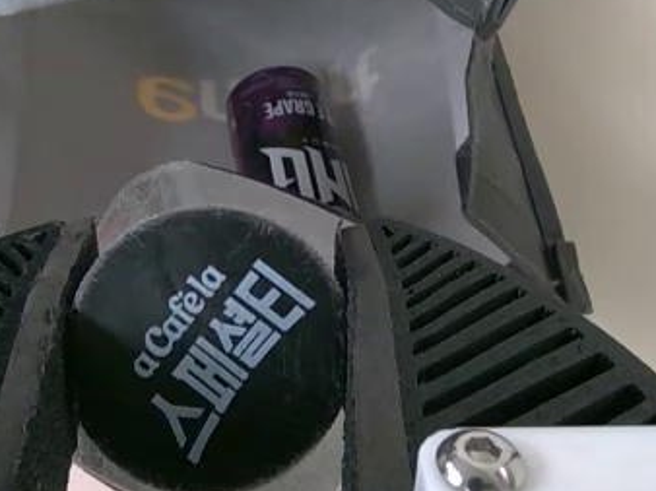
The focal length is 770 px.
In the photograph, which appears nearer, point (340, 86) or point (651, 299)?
point (651, 299)

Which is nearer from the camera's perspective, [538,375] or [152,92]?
[538,375]

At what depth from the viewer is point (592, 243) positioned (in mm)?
401

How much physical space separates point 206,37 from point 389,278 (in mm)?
407

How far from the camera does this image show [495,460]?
66 millimetres

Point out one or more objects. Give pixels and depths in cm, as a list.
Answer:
- cap (208,352): 10.1 cm

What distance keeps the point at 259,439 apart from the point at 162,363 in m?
0.016

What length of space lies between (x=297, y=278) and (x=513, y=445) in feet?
0.136

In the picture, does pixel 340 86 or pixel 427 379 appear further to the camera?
pixel 340 86

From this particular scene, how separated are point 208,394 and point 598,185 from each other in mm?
354

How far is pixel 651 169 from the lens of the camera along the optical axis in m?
0.414

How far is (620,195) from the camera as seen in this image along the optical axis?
410 mm

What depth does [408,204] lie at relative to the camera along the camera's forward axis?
0.411 m

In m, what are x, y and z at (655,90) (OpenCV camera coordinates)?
(0.182, -0.087, 0.434)

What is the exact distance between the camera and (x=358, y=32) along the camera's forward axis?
475mm

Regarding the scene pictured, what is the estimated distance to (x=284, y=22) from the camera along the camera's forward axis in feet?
1.592

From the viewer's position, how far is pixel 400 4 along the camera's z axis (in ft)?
1.562

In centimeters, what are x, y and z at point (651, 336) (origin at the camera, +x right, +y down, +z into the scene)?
(15.3, 4.3, 37.8)
